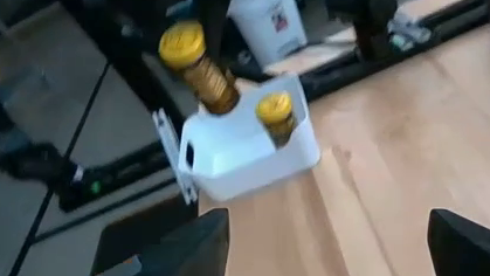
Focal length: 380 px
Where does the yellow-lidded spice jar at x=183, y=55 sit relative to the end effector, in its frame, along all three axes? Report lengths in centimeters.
The fingertips will meet the yellow-lidded spice jar at x=183, y=55 after a gripper-frame move of 11.8 cm left, 1.9 cm up and 28.7 cm forward.
